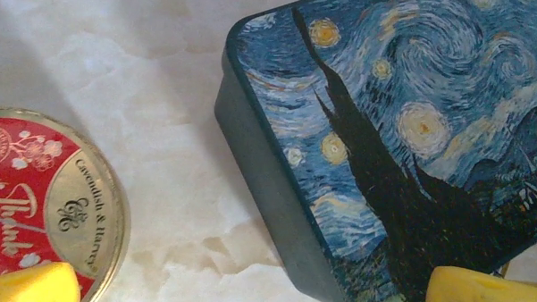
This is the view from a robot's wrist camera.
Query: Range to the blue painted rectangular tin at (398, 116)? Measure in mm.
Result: 140
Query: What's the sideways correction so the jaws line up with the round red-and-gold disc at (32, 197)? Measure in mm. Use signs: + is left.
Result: +88
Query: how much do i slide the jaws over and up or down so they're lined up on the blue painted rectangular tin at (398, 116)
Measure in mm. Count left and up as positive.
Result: (-58, +24)
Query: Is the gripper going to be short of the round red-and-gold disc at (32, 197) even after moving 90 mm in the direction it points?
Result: no
